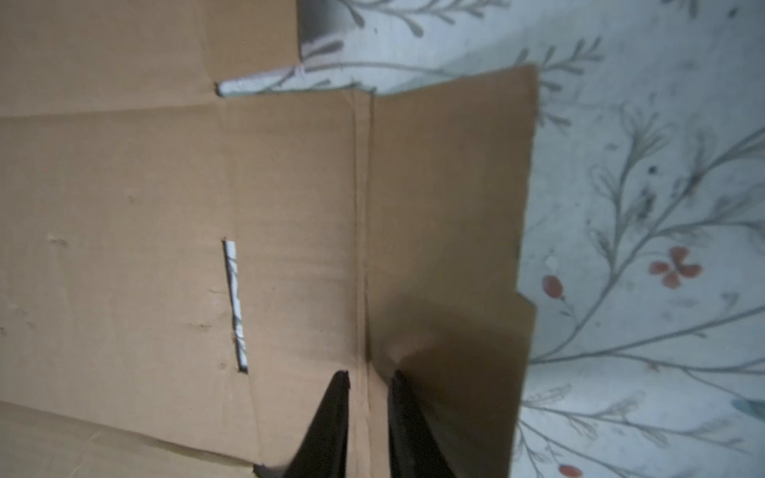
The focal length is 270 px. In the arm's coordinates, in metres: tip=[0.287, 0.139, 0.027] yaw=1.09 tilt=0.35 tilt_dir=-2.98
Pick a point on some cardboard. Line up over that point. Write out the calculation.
Cardboard: pixel (365, 196)
Spot straight below the gripper: (373, 359)
Offset right in the image ≈ -0.001 m
Offset up in the image ≈ 0.061 m
Image right, in the arm's axes = (cos(yaw), sin(yaw)) = (cos(1.09), sin(1.09)) = (0.462, 0.887)
Image up, in the arm's axes = (-sin(yaw), cos(yaw)) = (-0.887, 0.462)
Move = offset right × image right + offset up × image up = -0.001 × (0.462, 0.887) + 0.061 × (-0.887, 0.462) = (-0.055, 0.027) m
Goal = tip + move = (0.287, 0.139) + (-0.055, 0.027) = (0.232, 0.166) m
Distance to move = √((-0.055)² + 0.027²) = 0.061 m
Already lined up (within 0.02 m)? 0.061 ≥ 0.02, so no
